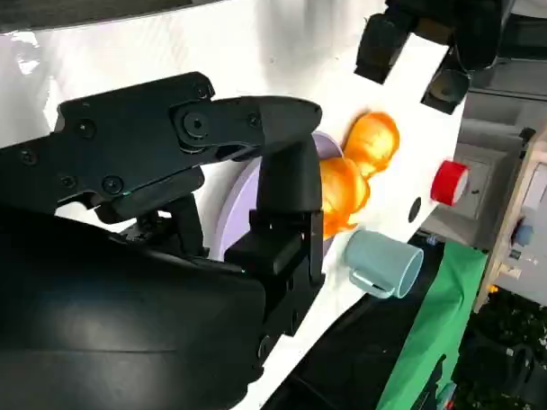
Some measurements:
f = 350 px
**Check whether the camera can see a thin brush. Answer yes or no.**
no

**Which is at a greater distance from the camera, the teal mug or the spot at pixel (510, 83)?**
the spot at pixel (510, 83)

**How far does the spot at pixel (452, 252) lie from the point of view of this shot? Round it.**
1.13 metres

